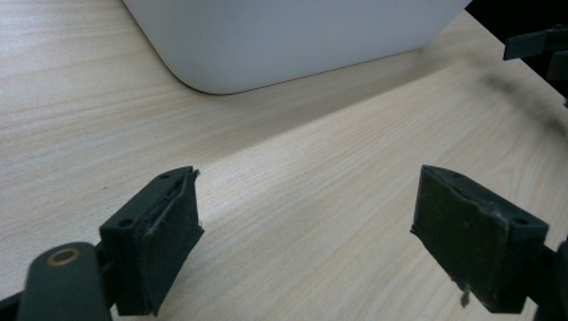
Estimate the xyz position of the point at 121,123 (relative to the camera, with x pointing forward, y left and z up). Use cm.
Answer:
(13.2, 7.4, 1.7)

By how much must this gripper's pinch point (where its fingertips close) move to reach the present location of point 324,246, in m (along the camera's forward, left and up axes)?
(0.025, -0.010, -0.034)

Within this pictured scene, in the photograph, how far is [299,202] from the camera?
0.482ft

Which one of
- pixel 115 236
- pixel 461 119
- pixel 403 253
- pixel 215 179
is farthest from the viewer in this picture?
pixel 461 119

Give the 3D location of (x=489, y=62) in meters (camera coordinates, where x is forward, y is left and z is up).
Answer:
(0.394, -0.281, 0.135)

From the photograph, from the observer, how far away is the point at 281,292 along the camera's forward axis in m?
0.119

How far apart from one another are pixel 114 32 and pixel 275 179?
4.74 inches

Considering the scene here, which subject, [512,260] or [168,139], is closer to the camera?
[512,260]

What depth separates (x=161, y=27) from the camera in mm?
139

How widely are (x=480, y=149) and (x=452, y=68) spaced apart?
122 mm

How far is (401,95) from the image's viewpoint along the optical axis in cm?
24.7

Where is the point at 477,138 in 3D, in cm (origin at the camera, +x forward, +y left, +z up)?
(26.2, -17.5, 2.0)

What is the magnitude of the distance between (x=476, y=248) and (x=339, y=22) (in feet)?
0.450

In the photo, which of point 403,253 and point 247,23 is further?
point 403,253

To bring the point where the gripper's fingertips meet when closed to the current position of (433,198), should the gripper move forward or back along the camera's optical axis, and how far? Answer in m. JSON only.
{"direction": "back", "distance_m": 0.027}

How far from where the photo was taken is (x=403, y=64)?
0.281 m

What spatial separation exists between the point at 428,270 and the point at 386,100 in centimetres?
13.2

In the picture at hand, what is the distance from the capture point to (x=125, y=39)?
0.160 metres

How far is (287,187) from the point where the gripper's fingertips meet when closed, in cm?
3.7

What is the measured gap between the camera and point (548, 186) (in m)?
0.266

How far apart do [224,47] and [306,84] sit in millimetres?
81

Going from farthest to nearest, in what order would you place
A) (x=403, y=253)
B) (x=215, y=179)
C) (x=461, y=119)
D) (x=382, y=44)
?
(x=461, y=119) > (x=382, y=44) > (x=403, y=253) > (x=215, y=179)

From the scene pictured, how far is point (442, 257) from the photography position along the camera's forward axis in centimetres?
8.3

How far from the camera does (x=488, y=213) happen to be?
0.219 ft

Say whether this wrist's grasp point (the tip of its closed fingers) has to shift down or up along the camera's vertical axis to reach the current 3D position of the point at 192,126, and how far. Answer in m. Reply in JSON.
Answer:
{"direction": "up", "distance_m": 0.025}

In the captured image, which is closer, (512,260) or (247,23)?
(512,260)
